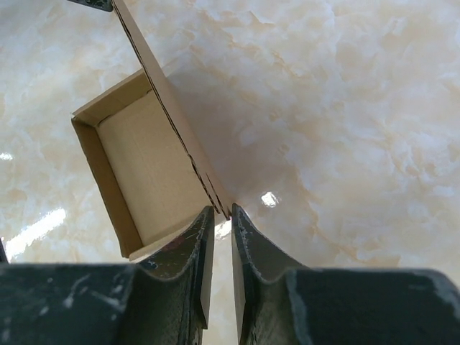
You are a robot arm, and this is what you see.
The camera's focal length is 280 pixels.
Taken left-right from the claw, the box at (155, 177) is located 5.8 centimeters to the left.
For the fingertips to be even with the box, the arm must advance 7.0 centimeters.
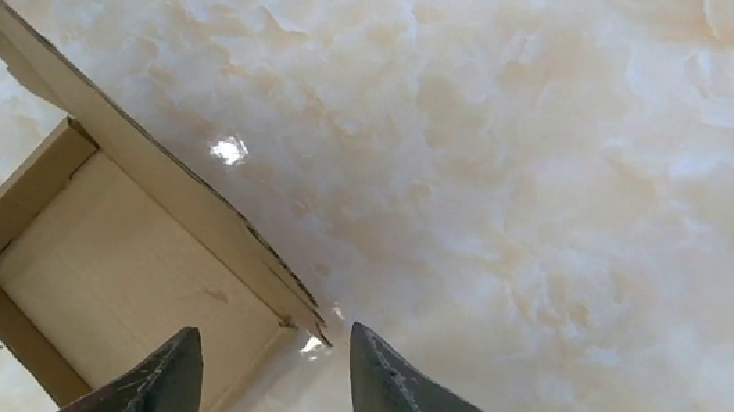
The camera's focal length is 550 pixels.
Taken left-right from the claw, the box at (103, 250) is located 8.0 centimeters to the left.
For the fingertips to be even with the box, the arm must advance 8.3 centimeters.
